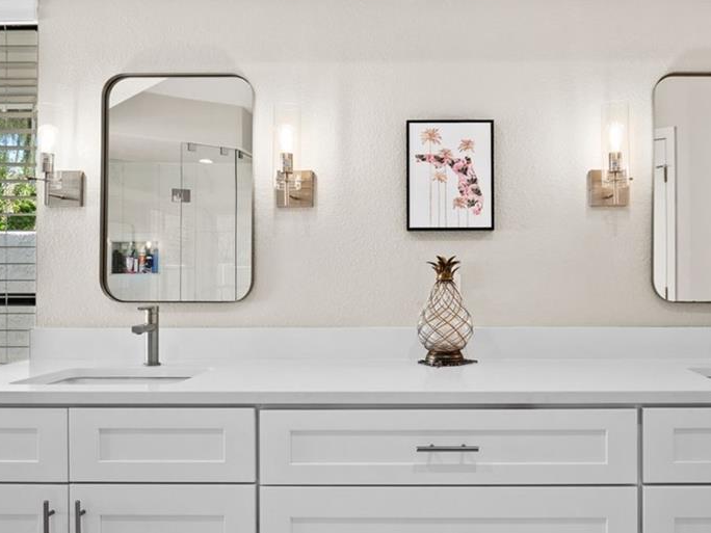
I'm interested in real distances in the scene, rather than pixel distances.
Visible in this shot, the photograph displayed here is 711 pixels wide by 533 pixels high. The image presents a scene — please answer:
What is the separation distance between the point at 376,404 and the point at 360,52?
3.95 ft

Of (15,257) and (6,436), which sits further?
(15,257)

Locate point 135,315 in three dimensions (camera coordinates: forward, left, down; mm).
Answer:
(2699, 696, 157)

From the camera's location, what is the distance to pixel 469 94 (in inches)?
99.7

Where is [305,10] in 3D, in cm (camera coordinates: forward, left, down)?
(260, 15, -82)

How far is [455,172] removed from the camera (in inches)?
99.7

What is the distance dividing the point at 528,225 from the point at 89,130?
57.3 inches

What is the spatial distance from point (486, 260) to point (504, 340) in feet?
0.86

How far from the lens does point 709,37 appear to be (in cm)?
244

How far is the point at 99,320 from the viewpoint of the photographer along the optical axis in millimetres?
2705

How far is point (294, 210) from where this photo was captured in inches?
103

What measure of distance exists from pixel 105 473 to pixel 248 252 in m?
0.85

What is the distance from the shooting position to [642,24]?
2458mm

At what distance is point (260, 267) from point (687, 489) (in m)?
1.45

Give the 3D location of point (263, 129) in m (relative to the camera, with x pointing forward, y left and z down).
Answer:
(2.64, 0.29, -0.45)

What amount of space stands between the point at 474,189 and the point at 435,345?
0.52 meters

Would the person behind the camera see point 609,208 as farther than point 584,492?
Yes

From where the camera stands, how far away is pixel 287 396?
6.46 feet

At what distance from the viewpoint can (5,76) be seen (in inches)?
111

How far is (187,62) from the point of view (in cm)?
267

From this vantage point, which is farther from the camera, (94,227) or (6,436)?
(94,227)
